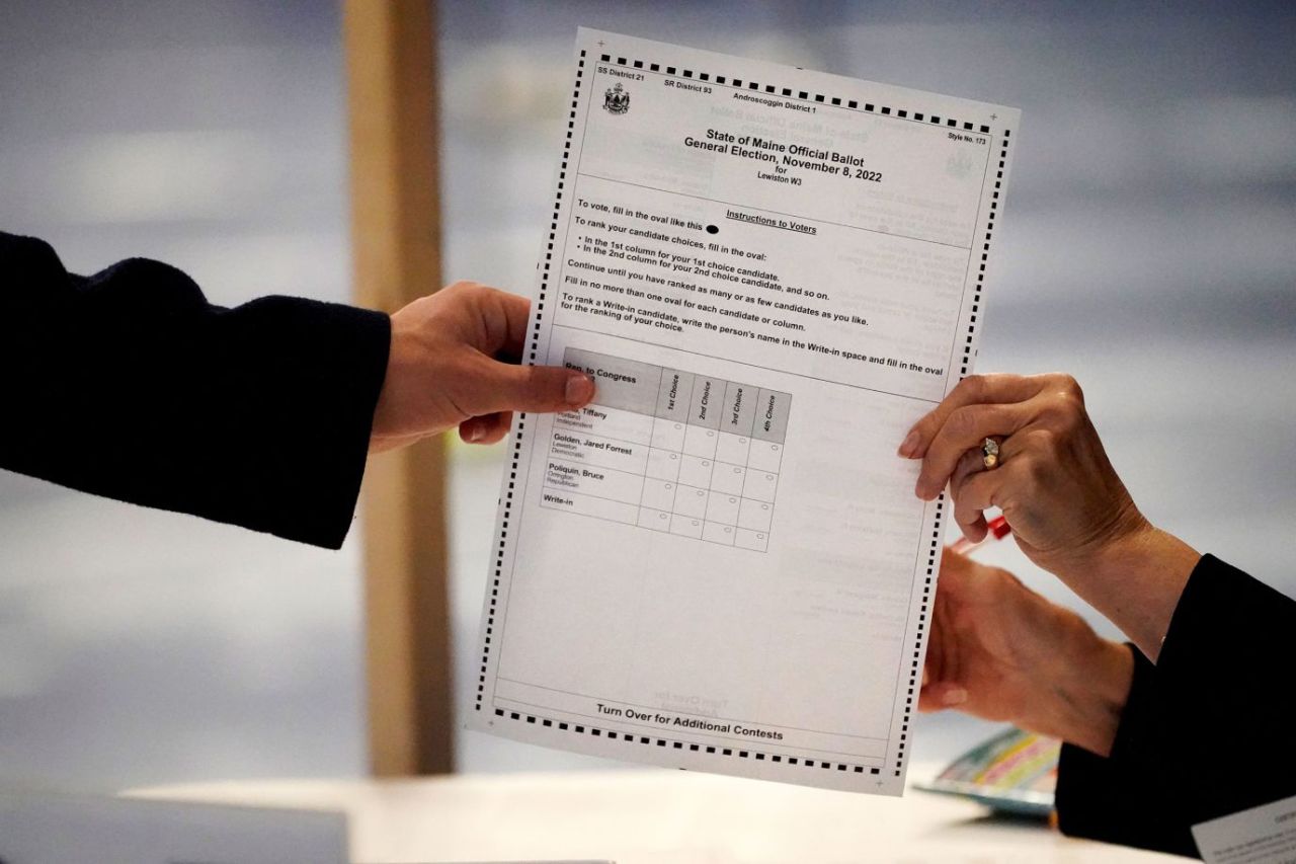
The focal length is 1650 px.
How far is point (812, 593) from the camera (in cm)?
81.1
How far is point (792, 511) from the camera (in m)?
0.812
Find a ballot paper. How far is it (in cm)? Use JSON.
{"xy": [737, 414], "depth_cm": 81.1}
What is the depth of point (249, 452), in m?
0.796
